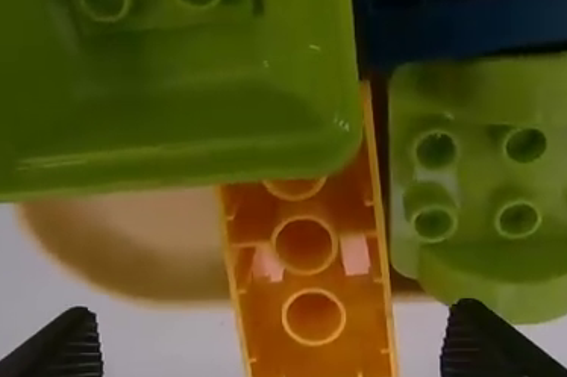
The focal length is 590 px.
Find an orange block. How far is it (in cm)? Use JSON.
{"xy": [306, 261], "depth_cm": 11.7}
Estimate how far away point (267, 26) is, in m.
0.10
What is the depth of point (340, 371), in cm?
12.2
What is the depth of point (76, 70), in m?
0.10
